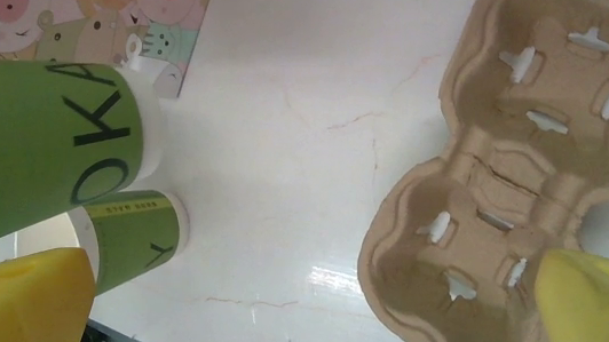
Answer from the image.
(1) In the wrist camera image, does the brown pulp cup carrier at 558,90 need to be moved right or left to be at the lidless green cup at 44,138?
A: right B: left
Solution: B: left
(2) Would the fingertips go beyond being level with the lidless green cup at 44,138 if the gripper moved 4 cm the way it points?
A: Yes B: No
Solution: B: No
